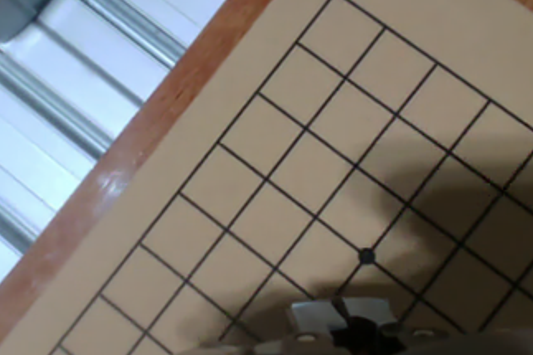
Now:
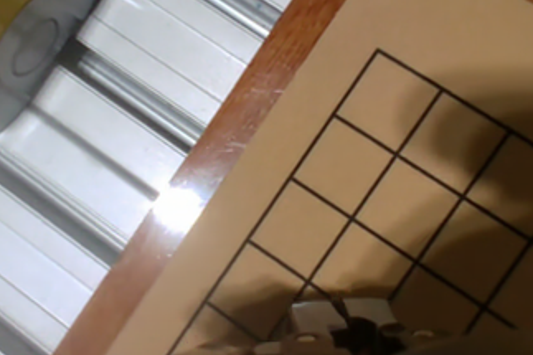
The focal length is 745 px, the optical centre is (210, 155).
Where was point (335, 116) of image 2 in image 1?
[298, 43]
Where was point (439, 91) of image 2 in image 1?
[383, 28]
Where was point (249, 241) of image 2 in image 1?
[219, 143]
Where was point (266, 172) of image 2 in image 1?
[236, 87]
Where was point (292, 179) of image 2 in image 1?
[259, 93]
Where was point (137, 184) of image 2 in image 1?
[126, 93]
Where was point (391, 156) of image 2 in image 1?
[341, 79]
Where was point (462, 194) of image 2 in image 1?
[396, 112]
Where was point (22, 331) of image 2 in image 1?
[14, 213]
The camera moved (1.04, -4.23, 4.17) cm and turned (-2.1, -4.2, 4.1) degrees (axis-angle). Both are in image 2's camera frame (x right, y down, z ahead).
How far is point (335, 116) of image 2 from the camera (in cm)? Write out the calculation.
In image 1: (298, 43)
Lens distortion: small
Without the rotation = (298, 43) rotated by (2.1, 4.2, -4.1) degrees = (345, 5)
Shift in y = 5 - 116 = -111 px
Pixels from centre = 5 - 155 = -150 px
Depth = (focal length · move down - pixels from centre · move ahead) / shift = (745 · (-4.23) - (-150) · 4.17) / (-111) = (-3151.35 - (-625.5)) / (-111) = -2525.85 / (-111) = 22.8 cm
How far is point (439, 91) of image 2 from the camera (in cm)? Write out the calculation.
In image 1: (383, 28)
Lens distortion: small
Without the rotation = (383, 28) rotated by (2.1, 4.2, -4.1) degrees = (432, -17)
Shift in y = -17 - 91 = -108 px
Pixels from centre = -17 - 155 = -172 px
Depth = (focal length · move down - pixels from centre · move ahead) / shift = (745 · (-4.23) - (-172) · 4.17) / (-108) = (-3151.35 - (-717.24)) / (-108) = -2434.11 / (-108) = 22.5 cm
